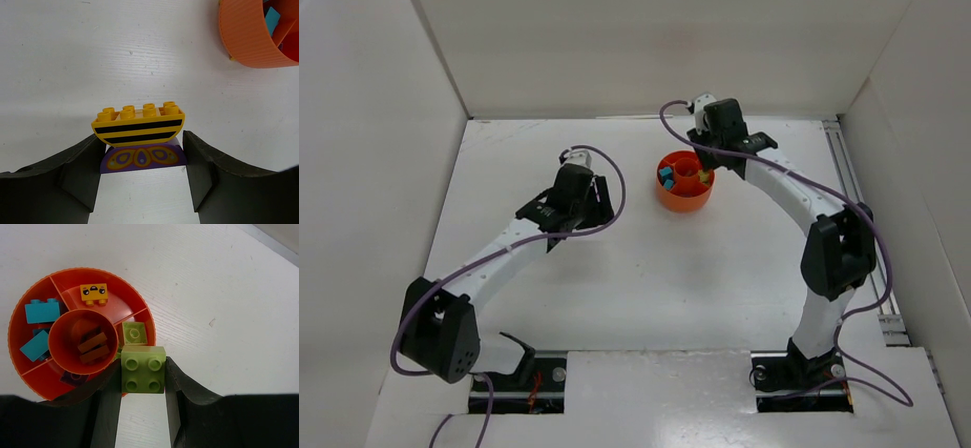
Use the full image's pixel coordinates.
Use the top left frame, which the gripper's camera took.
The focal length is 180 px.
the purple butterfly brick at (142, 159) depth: 133mm.
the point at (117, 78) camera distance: 254mm.
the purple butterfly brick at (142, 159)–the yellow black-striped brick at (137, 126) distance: 26mm.
